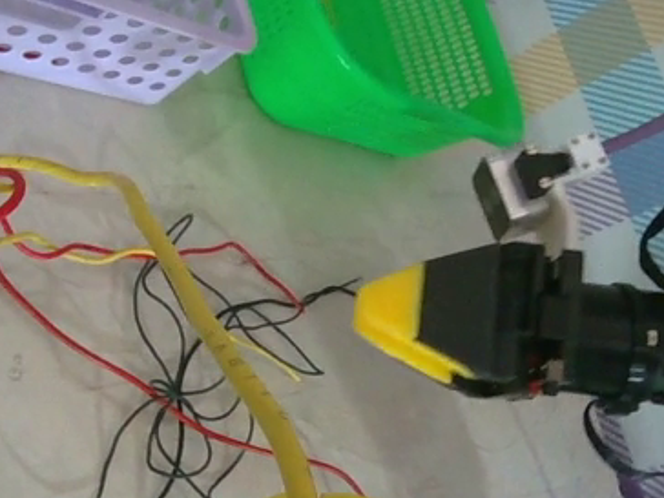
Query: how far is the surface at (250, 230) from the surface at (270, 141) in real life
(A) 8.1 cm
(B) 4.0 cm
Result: A
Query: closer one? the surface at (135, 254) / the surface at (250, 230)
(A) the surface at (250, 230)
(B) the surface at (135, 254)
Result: B
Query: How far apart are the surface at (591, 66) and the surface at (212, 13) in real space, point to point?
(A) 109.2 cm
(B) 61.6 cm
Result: B
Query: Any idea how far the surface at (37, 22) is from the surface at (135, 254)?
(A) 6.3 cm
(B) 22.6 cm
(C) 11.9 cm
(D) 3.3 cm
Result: C
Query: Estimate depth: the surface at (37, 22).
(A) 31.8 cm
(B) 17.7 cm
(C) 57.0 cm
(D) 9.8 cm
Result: A
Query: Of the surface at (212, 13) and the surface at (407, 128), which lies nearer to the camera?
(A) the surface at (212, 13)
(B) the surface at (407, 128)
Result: A
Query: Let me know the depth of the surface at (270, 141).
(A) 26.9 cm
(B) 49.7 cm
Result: B
